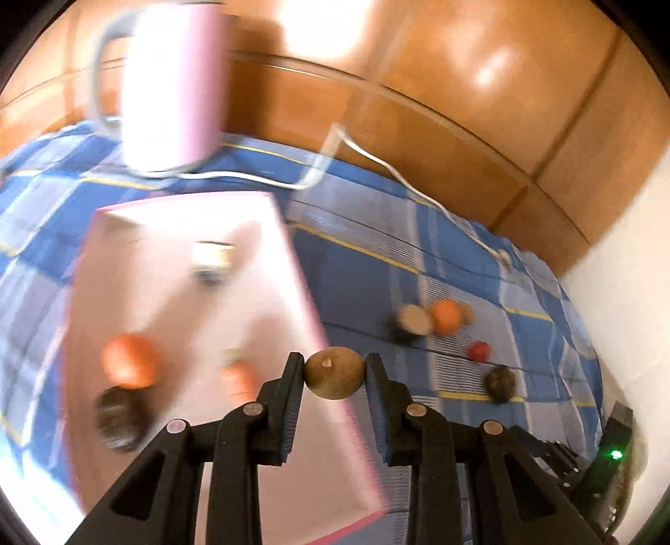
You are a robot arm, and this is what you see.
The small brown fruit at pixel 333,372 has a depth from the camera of 10.9cm.
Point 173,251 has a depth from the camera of 20.2cm.
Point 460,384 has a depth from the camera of 23.3cm.
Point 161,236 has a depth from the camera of 20.6cm.
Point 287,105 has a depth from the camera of 34.9cm.
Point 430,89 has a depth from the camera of 30.2cm.
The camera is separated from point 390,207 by 37.4cm.
